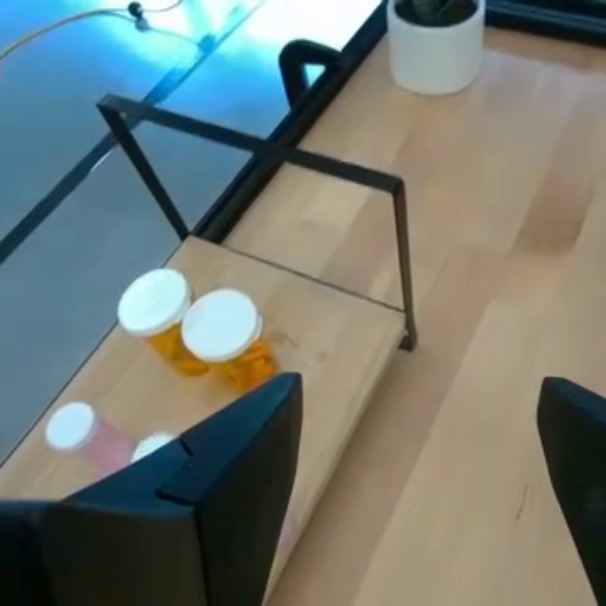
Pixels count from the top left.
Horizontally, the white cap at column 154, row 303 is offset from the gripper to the left.
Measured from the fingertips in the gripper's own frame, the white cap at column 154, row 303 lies 143 mm left, 54 mm down and 211 mm forward.
